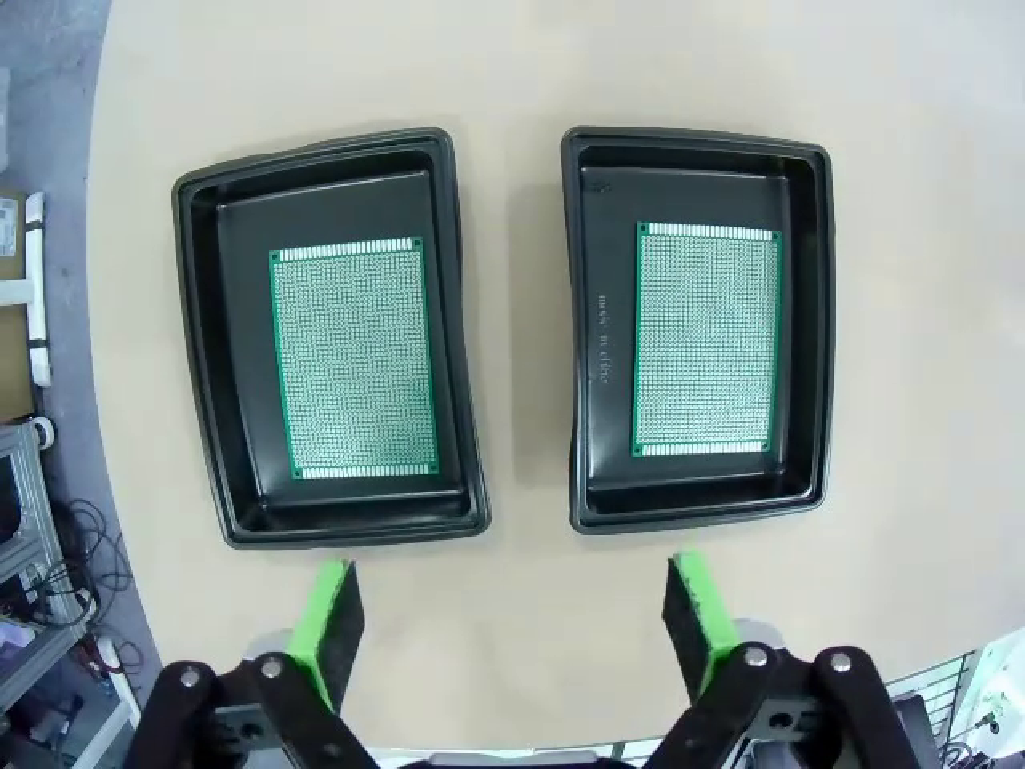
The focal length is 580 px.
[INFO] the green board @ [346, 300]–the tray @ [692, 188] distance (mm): 183
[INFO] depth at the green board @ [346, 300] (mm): 276
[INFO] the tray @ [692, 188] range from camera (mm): 270
